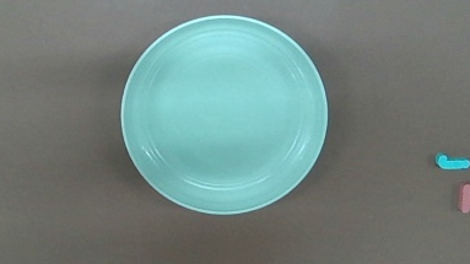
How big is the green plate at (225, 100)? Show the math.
Physical span ~ 19.6 cm
Edge pixels: (122, 115), (327, 115)
Span in the image = 327 - 122 = 205 px
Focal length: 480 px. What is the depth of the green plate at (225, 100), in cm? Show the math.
Distance = focal length * physical span / span in the image = 480 * 19.6 / 205 = 45.9 cm
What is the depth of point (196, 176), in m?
0.490
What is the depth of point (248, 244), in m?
0.516
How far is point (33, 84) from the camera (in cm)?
48.0
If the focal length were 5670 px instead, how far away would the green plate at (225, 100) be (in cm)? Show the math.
Distance = focal length * physical span / span in the image = 5670 * 19.6 / 205 = 542.1 cm
